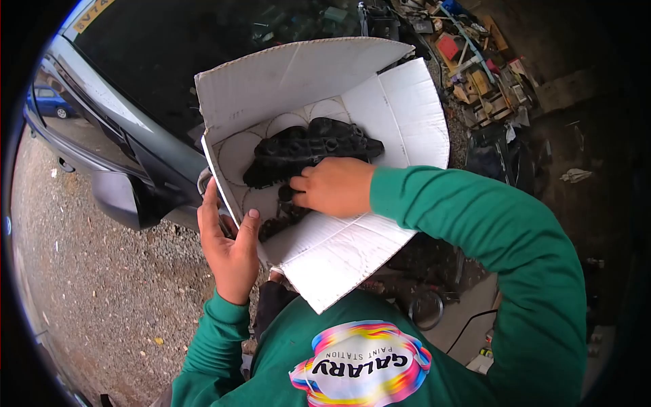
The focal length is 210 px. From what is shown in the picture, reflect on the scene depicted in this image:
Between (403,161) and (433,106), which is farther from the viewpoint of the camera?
(403,161)

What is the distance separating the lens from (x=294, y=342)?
0.274 metres

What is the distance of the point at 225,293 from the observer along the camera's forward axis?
23.8 cm

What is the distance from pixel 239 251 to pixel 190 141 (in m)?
0.227

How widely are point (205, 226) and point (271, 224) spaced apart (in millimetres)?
168

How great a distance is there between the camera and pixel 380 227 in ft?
0.998

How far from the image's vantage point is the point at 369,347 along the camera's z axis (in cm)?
24.1

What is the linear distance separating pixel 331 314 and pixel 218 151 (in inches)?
13.77

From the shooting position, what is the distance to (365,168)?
0.991 feet

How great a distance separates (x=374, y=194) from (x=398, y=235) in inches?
2.60

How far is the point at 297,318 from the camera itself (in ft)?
1.069

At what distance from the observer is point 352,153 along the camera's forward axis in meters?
0.403

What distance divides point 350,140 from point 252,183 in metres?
0.211

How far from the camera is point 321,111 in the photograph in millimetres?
434

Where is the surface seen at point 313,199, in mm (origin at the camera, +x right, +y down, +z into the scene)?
(-22, -10, 321)

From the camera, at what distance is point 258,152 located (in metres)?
0.331

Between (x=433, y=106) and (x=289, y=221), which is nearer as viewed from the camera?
(x=433, y=106)

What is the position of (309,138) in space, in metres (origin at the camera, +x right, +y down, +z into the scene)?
(-0.035, -0.132, 0.392)

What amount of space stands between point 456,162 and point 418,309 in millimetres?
1576

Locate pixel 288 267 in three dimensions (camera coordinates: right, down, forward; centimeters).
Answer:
(-5.4, 8.6, 27.8)
